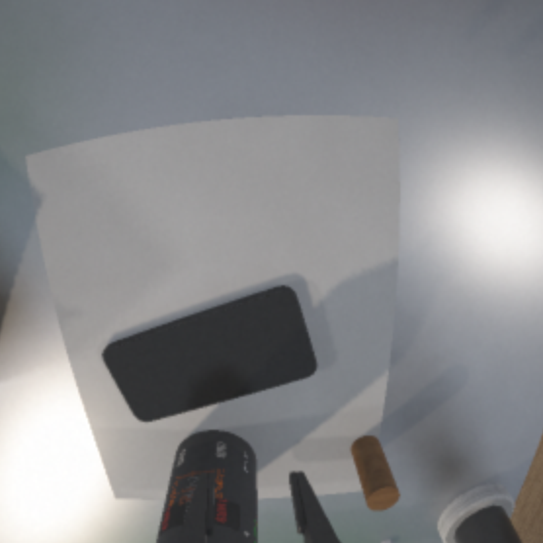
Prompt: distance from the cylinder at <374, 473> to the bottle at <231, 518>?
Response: 4.4 inches

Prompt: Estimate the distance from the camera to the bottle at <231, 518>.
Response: 8.1 inches

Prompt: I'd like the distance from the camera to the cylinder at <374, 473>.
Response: 10.0 inches

